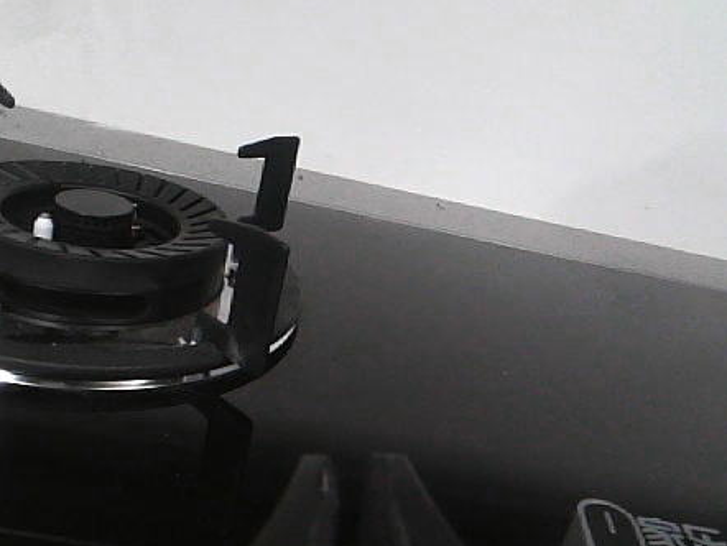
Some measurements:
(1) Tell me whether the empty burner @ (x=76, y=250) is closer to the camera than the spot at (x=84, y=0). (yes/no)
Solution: Yes
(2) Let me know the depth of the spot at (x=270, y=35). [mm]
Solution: The depth is 551 mm.
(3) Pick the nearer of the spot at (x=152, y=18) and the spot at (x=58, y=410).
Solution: The spot at (x=58, y=410), it seems.
